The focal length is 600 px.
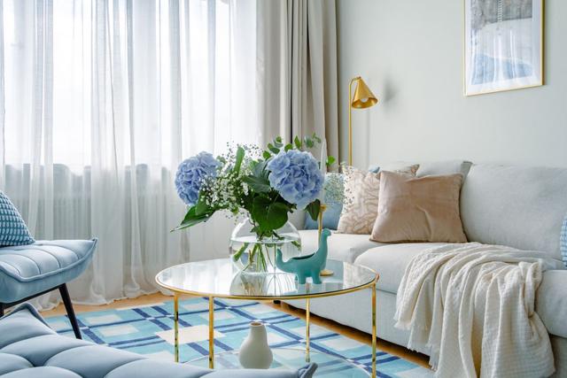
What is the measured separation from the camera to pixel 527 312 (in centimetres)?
203

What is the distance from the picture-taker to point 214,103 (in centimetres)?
425

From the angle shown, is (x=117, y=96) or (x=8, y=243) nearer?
(x=8, y=243)

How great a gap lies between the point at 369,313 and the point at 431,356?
579 millimetres

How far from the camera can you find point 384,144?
165 inches

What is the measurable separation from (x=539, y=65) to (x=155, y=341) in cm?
242

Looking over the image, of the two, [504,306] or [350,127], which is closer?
[504,306]

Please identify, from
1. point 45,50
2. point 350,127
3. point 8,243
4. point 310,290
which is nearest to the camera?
point 310,290

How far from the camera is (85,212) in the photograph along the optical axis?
3.82 metres

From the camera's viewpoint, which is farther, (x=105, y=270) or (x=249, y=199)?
(x=105, y=270)

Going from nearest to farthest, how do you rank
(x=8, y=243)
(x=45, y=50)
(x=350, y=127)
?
(x=8, y=243), (x=45, y=50), (x=350, y=127)

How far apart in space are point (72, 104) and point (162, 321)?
4.84 ft

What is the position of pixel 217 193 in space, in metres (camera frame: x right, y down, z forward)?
(-0.22, 0.01, 2.00)

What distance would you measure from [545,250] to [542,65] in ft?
3.44

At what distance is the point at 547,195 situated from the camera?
2791 mm

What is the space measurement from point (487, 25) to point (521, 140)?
0.69 meters

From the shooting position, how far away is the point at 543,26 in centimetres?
314

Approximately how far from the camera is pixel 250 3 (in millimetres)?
4438

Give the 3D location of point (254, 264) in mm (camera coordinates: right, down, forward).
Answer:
(-100, 261, 2090)

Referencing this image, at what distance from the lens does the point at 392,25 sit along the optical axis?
4.13 m

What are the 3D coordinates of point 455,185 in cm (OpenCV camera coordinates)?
(91, -2, 318)

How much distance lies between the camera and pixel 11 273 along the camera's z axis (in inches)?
91.0

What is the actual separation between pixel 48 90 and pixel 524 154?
2.77 metres
